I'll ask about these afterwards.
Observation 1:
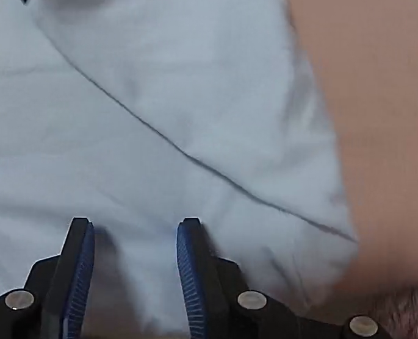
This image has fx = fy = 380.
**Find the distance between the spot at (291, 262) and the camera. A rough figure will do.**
~12cm

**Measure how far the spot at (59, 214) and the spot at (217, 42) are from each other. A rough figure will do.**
~8cm

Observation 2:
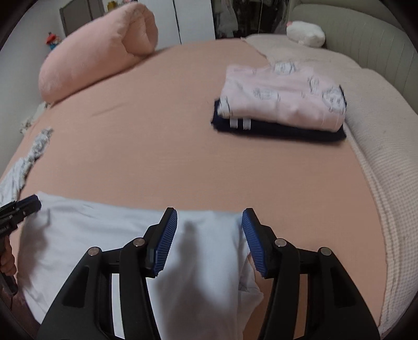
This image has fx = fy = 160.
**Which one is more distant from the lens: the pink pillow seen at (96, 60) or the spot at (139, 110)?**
the pink pillow seen at (96, 60)

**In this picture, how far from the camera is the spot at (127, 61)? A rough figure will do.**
~60cm

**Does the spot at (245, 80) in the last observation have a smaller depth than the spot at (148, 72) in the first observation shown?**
no

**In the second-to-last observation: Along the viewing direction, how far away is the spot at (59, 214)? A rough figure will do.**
~12cm

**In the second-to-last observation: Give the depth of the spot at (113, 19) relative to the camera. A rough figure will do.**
~13cm

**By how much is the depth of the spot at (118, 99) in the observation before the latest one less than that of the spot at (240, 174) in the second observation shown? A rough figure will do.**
6cm

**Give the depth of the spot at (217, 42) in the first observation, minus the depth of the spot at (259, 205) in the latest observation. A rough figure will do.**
-3cm

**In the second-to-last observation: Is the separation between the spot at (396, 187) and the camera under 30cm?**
yes

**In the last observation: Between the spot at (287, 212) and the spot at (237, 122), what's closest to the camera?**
the spot at (287, 212)

